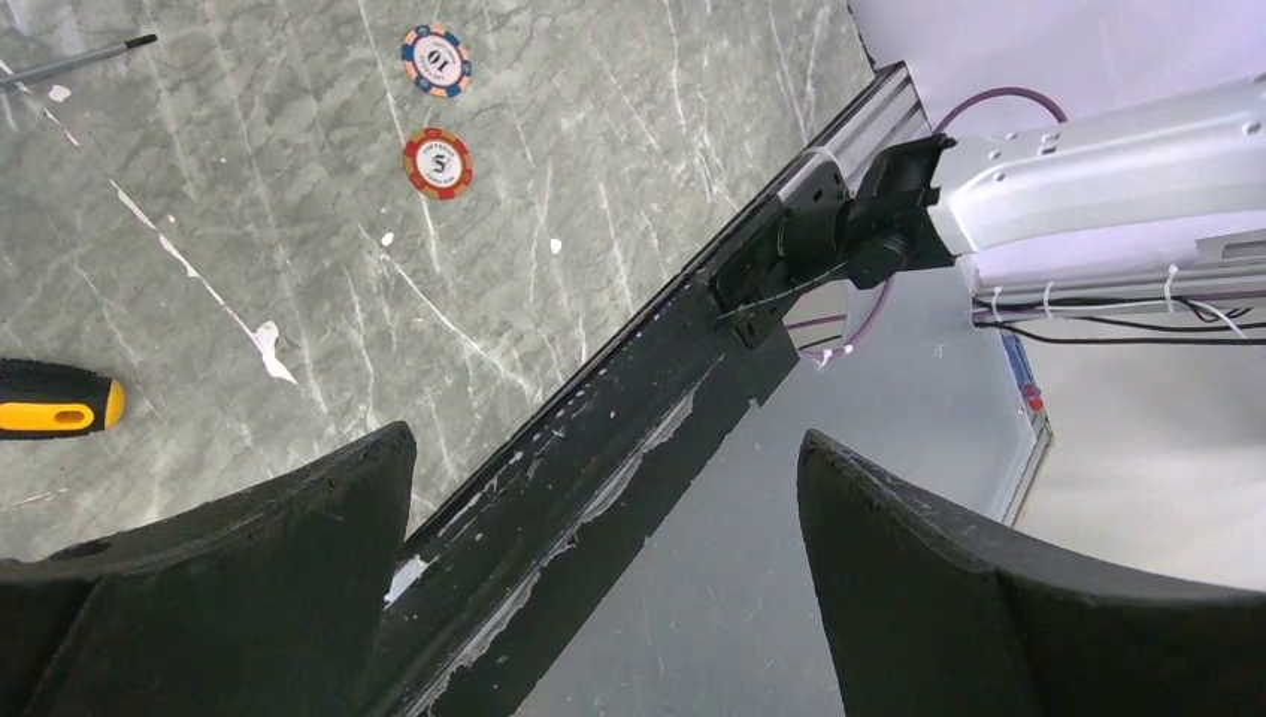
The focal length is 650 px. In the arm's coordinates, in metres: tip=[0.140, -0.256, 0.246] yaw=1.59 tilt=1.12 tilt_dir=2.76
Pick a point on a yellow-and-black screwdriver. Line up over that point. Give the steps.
Yellow-and-black screwdriver: pixel (58, 402)
Where the gripper would land: (338, 425)
Offset right in the picture ≈ -0.109 m
Offset up in the picture ≈ 0.008 m
Picture right, in the arm's axes = (cos(yaw), sin(yaw)) = (cos(1.59), sin(1.59)) = (-0.019, 1.000)
Picture up, in the arm's axes = (-sin(yaw), cos(yaw)) = (-1.000, -0.019)
Move = offset right × picture right + offset up × picture up = -0.109 × (-0.019, 1.000) + 0.008 × (-1.000, -0.019) = (-0.006, -0.109) m
Target = tip + move = (0.140, -0.256) + (-0.006, -0.109) = (0.134, -0.365) m
Length of the move = √((-0.006)² + (-0.109)²) = 0.109 m
Lined up to begin with (within 0.02 m)? 0.109 ≥ 0.02, so no
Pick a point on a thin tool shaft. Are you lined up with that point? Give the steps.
Thin tool shaft: pixel (72, 63)
Where the gripper would land: (338, 425)
Offset right in the picture ≈ -0.115 m
Offset up in the picture ≈ 0.152 m
Picture right, in the arm's axes = (cos(yaw), sin(yaw)) = (cos(1.59), sin(1.59)) = (-0.019, 1.000)
Picture up, in the arm's axes = (-sin(yaw), cos(yaw)) = (-1.000, -0.019)
Move = offset right × picture right + offset up × picture up = -0.115 × (-0.019, 1.000) + 0.152 × (-1.000, -0.019) = (-0.150, -0.118) m
Target = tip + move = (0.140, -0.256) + (-0.150, -0.118) = (-0.010, -0.374) m
Length of the move = √((-0.150)² + (-0.118)²) = 0.191 m
Lined up (within 0.02 m)? 0.191 ≥ 0.02, so no
